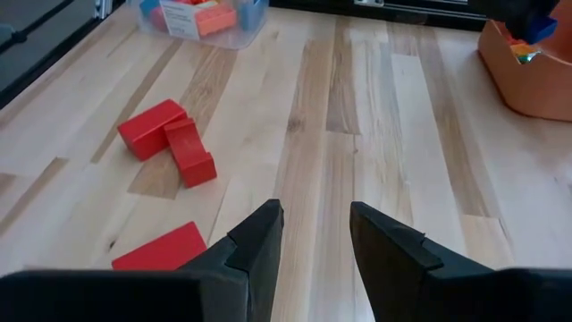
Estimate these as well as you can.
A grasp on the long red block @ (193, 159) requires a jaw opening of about 0.028 m.
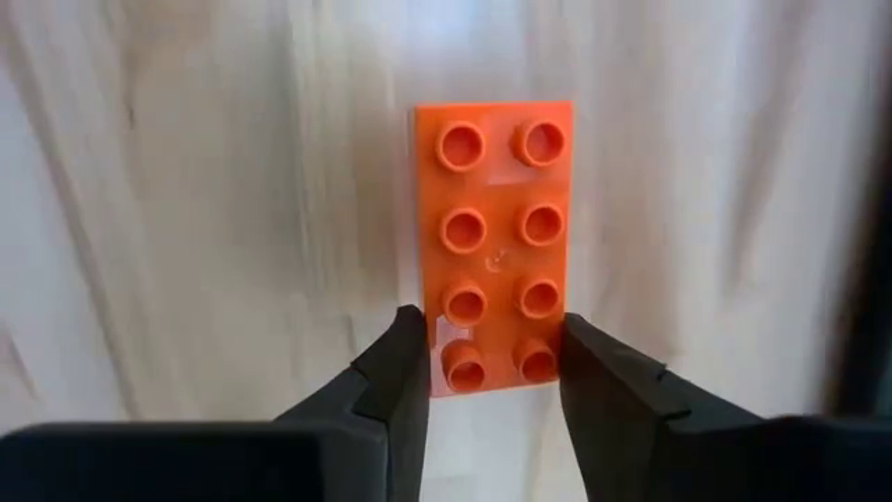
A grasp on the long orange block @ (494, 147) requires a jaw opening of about 0.031 m.
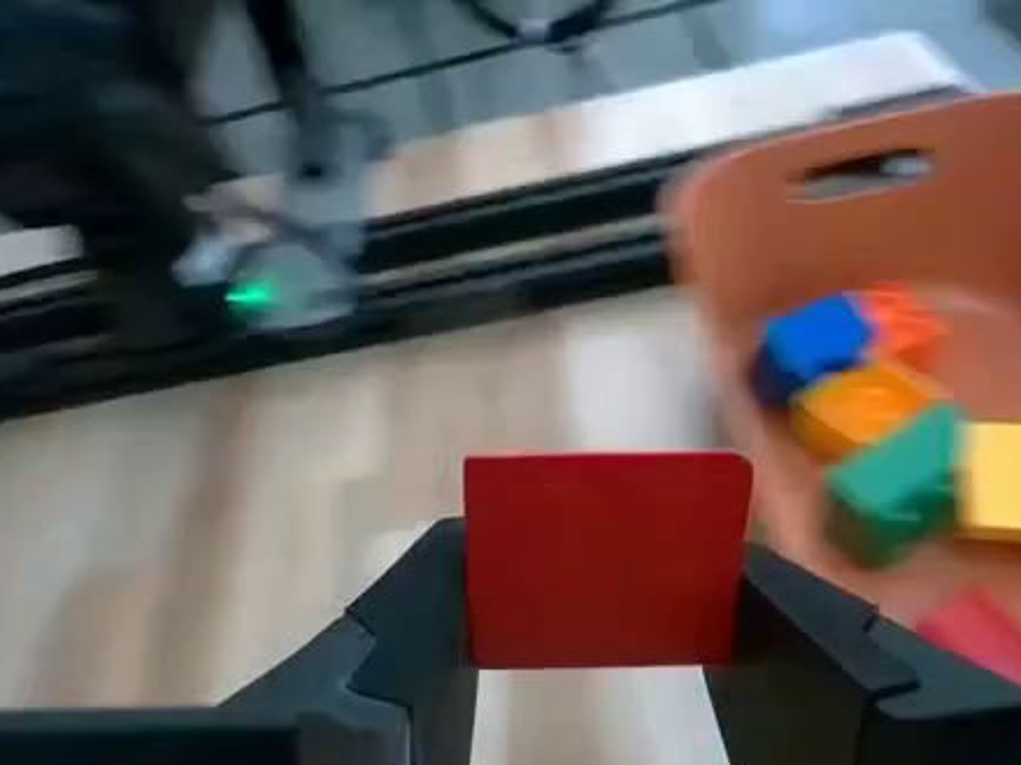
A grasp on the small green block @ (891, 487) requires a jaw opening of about 0.042 m.
